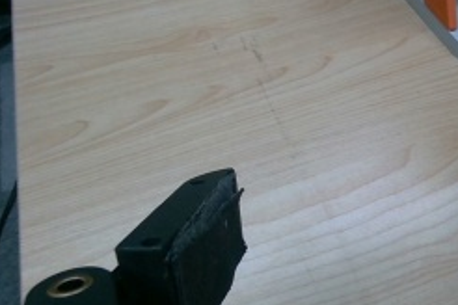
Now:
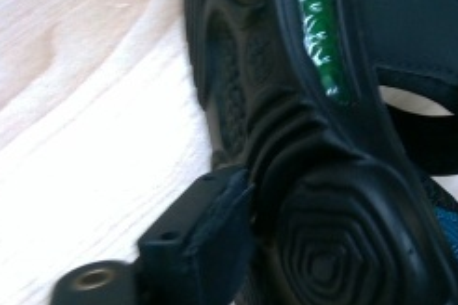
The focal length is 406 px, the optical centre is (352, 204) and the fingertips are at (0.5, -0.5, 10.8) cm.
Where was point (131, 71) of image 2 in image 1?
[451, 185]
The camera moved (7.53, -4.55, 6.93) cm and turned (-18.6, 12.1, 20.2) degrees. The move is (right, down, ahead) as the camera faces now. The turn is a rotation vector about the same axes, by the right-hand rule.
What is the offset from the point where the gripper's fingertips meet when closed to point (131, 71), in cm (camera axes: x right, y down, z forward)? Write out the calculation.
In image 1: (451, 185)
Lens distortion: small
Corrected for the turn = (451, 185) rotated by (18.6, -12.1, -20.2) degrees = (331, 30)
Disparity in x = 331 - 131 = 200 px
Pixels from centre = 331 - 352 = -21 px
Depth = (focal length × move right - pixels from centre × move ahead) / disparity = (406 × 7.53 - (-21) × 6.93) / 200 = (3057.18 - (-145.53)) / 200 = 3202.71 / 200 = 16.0 cm
Right of the camera ≈ -8.8 cm
Down from the camera ≈ -5.4 cm
Offset = (right, down, depth) - fingertips = (-8.8, -5.4, 16.0) - (0.5, -0.5, 10.8) = (-9.3, -4.9, 5.2) cm
Would the fingertips close on that exact spot? no
